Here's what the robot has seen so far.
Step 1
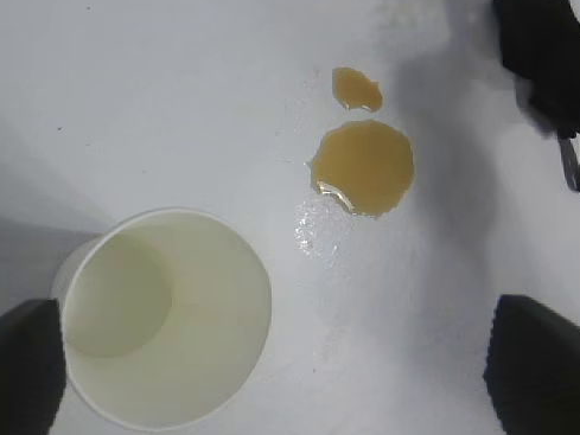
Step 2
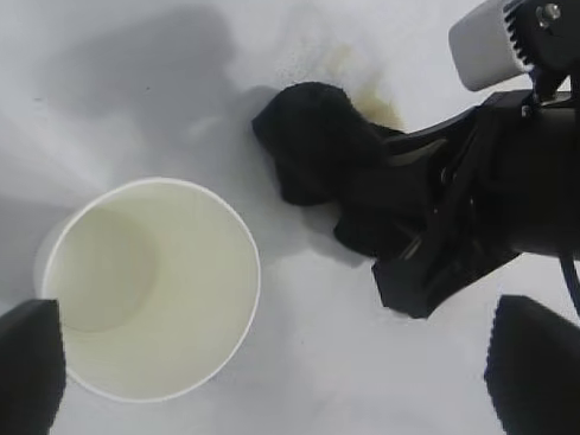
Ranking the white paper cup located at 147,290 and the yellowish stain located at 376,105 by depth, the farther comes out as the yellowish stain.
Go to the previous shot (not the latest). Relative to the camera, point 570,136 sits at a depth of three hundred ninety-nine millimetres.
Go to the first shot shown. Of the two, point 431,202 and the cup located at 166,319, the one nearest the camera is the cup located at 166,319.
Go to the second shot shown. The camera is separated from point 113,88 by two hundred fifty-seven millimetres.
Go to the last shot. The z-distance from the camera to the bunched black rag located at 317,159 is two hundred seventy-six millimetres.
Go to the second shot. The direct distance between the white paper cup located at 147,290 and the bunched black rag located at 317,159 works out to ninety-four millimetres.
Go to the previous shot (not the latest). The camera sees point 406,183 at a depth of three hundred forty-three millimetres.
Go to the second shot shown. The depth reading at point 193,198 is two hundred eighteen millimetres.
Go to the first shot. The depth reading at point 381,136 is three hundred thirty-four millimetres.
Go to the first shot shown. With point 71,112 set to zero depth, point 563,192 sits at one hundred sixty-three millimetres.
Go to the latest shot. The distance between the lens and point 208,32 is two hundred eighty millimetres.
